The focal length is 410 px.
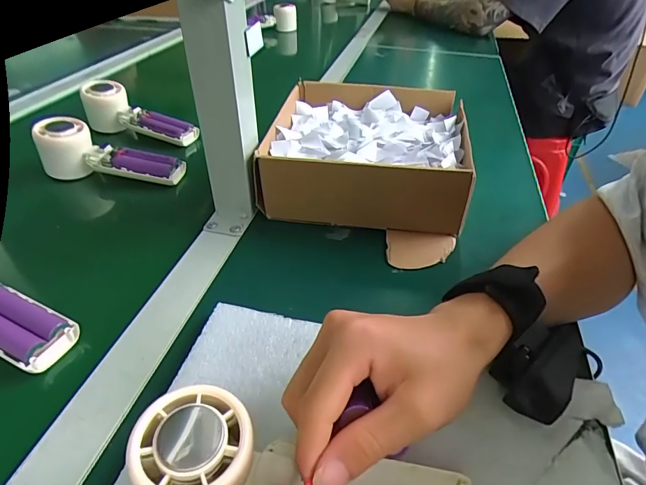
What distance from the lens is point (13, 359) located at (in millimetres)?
285

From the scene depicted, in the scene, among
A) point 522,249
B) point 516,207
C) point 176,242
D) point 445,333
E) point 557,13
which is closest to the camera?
point 445,333

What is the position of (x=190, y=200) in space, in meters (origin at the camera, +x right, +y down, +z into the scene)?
(-0.158, -0.050, 0.494)

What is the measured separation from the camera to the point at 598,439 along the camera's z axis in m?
0.252

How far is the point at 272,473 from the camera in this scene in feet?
0.665

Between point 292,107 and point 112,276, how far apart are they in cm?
30.3

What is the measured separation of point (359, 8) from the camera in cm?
142.5

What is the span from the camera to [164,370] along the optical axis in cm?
28.4

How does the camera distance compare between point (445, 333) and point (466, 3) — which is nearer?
point (445, 333)

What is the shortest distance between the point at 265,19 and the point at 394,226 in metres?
0.885

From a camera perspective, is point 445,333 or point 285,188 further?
point 285,188

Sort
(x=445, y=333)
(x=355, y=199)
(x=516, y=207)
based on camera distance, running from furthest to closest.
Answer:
(x=516, y=207) → (x=355, y=199) → (x=445, y=333)

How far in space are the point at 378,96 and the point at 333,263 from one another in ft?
0.814

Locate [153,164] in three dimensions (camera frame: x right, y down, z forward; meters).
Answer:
(-0.194, -0.089, 0.475)

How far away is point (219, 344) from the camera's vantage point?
0.968 ft

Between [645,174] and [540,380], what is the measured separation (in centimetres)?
18.3

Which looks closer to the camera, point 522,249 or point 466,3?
point 522,249

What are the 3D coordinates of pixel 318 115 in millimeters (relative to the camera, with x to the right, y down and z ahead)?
(-5, -152, 496)

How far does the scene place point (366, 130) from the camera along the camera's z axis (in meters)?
0.452

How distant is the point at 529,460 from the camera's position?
24.1cm

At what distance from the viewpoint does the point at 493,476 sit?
0.233 meters

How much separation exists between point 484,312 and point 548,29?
1.087 m

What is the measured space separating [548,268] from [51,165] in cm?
52.3
